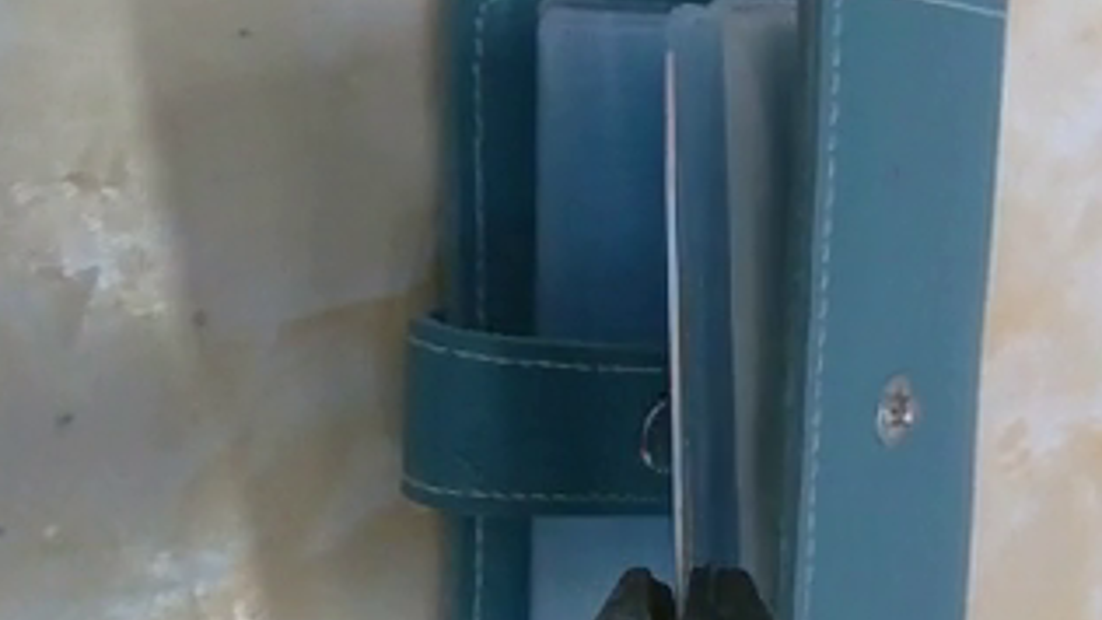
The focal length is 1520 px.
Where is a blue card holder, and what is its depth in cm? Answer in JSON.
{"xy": [540, 425], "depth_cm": 17.9}
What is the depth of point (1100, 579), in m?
0.28
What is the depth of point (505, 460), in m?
0.18
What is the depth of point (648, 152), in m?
0.18
